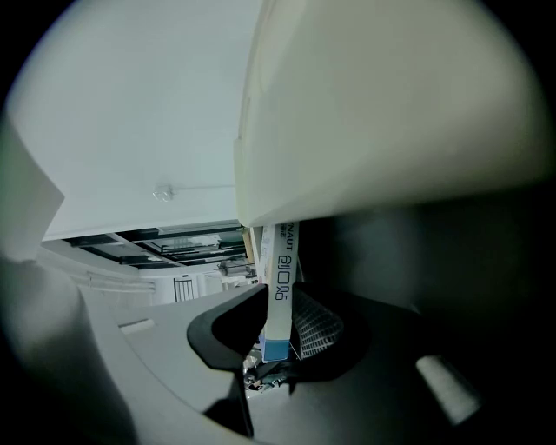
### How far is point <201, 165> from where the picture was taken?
0.53 m

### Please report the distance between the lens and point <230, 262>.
3.28 m

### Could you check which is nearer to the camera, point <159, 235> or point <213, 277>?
Point <159, 235>

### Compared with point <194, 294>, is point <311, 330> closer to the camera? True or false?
True

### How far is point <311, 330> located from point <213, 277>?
5.44 m

